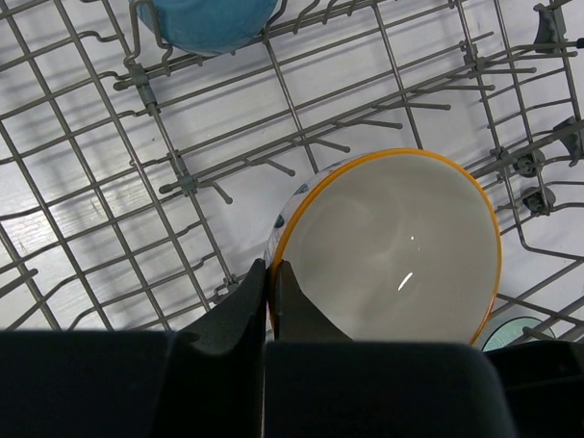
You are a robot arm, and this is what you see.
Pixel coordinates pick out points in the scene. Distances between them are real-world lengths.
measured distance point (366, 48) to point (525, 309) = 34.3 cm
measured distance point (313, 250) to point (78, 155) = 21.7 cm
measured distance point (63, 75) to point (545, 162) = 46.6 cm
additional distance point (63, 75) beyond point (313, 250) = 10.9 cm
range to point (525, 309) = 43.4 cm
